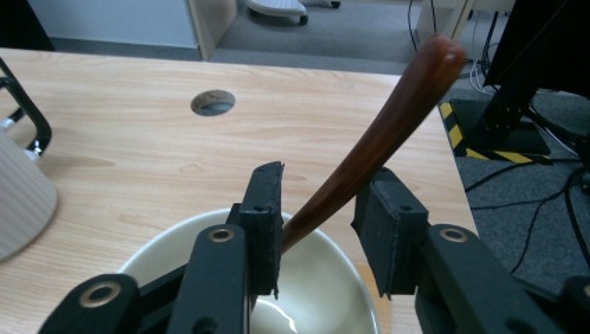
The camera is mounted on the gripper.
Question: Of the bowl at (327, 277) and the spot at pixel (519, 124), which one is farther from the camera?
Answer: Seen from the camera, of the spot at pixel (519, 124) and the bowl at (327, 277) the further one is the spot at pixel (519, 124).

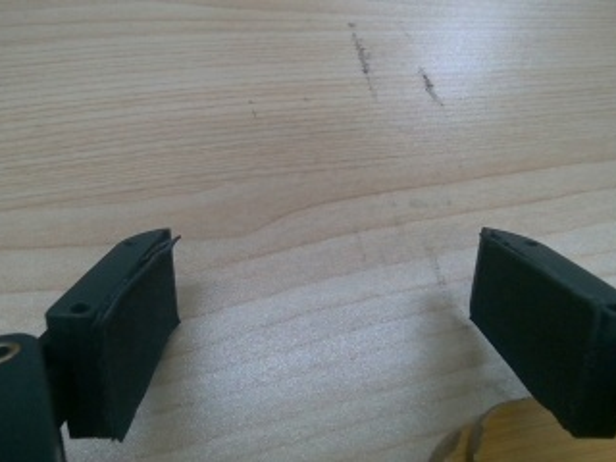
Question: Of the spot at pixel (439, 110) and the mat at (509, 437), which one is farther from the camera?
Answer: Seen from the camera, of the mat at (509, 437) and the spot at pixel (439, 110) the further one is the spot at pixel (439, 110).

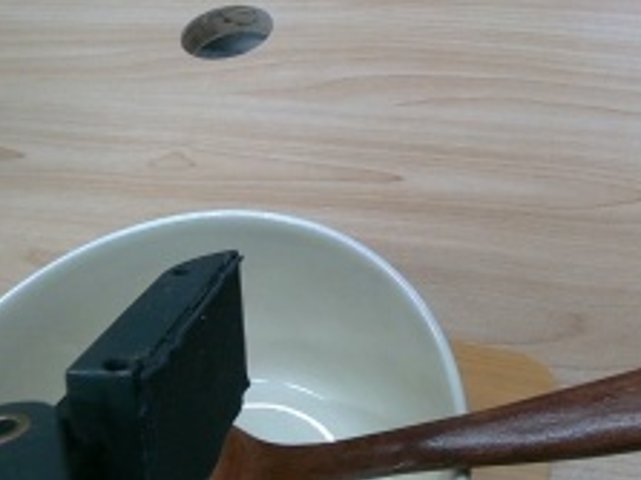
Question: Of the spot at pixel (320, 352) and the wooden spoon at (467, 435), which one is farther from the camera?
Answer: Seen from the camera, of the wooden spoon at (467, 435) and the spot at pixel (320, 352) the further one is the spot at pixel (320, 352).

